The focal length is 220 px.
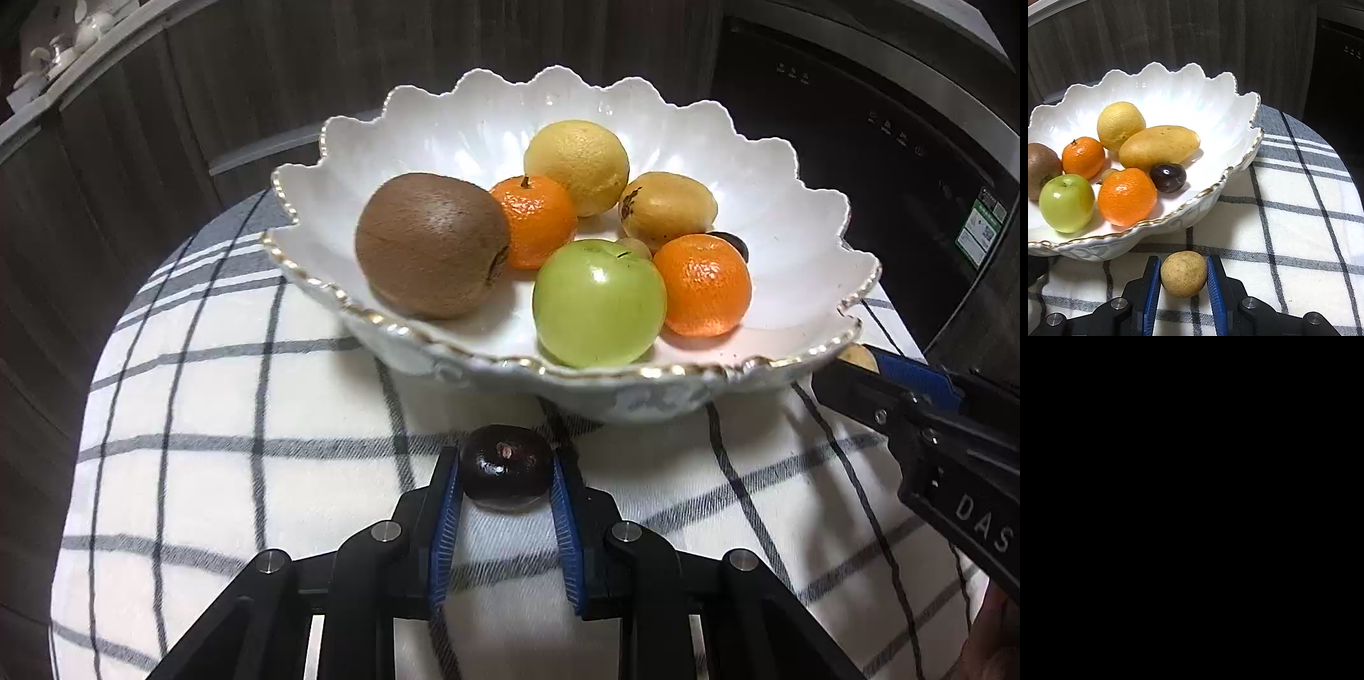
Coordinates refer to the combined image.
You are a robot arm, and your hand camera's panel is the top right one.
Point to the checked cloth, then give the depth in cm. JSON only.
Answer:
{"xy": [1303, 244], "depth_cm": 15.1}

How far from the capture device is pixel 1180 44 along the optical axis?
24.08 inches

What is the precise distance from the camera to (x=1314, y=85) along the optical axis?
0.603 metres

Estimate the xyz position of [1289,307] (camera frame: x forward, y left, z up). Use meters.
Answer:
(0.114, -0.065, -0.090)

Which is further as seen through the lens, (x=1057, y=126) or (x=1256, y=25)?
(x=1256, y=25)

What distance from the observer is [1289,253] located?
0.146m

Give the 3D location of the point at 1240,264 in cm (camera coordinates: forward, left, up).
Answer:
(14.4, -3.3, -6.8)

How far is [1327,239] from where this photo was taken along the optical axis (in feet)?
0.498

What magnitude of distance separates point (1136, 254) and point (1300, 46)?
0.750 m

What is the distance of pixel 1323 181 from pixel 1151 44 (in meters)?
0.639

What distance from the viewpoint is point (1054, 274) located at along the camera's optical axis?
0.136 m

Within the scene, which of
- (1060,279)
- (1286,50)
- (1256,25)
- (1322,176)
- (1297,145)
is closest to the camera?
(1060,279)

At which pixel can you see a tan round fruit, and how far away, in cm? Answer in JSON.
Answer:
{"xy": [1183, 273], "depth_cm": 9.4}

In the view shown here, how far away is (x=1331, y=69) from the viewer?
0.483 metres

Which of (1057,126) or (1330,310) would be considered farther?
(1057,126)

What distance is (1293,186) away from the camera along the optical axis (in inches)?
7.77

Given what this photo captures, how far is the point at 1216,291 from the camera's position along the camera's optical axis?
0.078 meters

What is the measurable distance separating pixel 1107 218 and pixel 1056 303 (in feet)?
0.271

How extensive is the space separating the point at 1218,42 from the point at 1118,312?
712mm
